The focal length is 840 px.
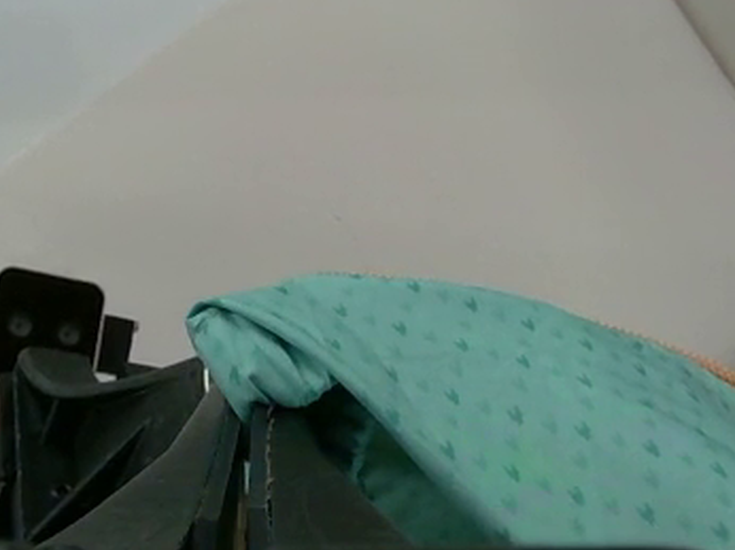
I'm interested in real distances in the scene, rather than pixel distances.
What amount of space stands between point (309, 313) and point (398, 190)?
637mm

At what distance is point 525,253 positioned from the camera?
2.581 ft

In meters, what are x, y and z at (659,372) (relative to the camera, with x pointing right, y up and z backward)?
(0.052, -0.018, -0.155)

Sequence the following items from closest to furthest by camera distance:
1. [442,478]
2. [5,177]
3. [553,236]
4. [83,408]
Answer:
[442,478] < [83,408] < [5,177] < [553,236]

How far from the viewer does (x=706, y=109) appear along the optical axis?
82.9 cm

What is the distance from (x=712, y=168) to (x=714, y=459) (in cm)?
75.3

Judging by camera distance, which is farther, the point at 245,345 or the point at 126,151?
the point at 126,151

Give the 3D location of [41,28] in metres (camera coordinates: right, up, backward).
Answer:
(-0.286, 0.216, -0.714)

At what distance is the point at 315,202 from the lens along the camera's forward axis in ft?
2.448

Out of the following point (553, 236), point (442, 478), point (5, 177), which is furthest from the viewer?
point (553, 236)

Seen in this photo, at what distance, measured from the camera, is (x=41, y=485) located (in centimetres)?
21.7

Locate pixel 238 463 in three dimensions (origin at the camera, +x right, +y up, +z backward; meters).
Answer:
(-0.016, -0.024, -0.104)

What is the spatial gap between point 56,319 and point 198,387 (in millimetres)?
158

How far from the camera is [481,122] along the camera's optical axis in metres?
0.780

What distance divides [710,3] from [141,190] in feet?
1.777

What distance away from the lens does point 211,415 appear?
0.122m

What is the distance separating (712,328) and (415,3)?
0.412 metres

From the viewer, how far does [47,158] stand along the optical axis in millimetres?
700

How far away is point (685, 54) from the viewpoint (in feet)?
2.708

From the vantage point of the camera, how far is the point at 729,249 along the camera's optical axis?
32.70 inches

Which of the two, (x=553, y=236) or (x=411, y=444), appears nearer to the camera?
(x=411, y=444)

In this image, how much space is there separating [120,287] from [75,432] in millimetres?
498
